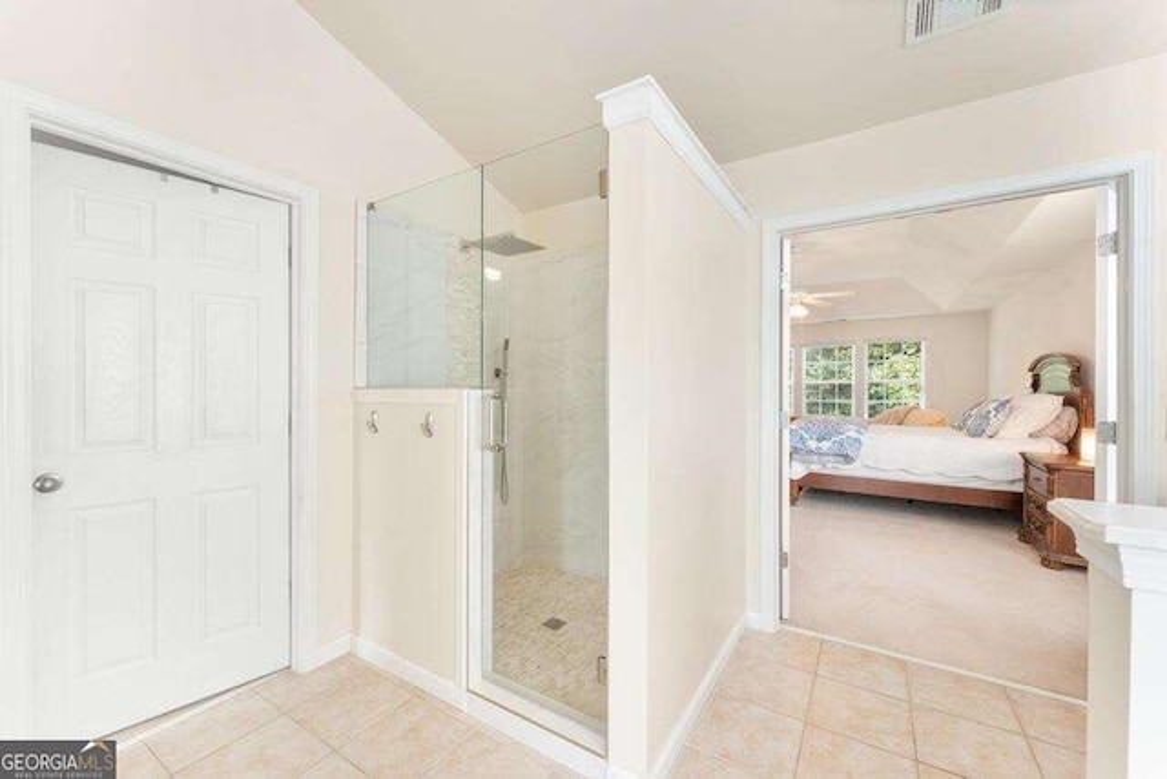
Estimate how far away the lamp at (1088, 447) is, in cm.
349.4
